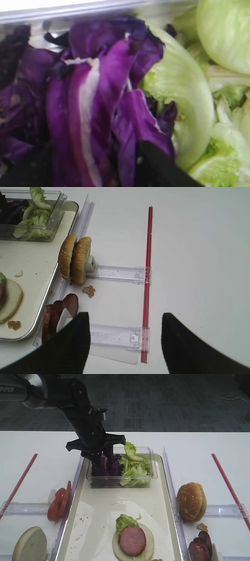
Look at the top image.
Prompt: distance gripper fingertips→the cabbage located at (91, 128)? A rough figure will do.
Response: 2 cm

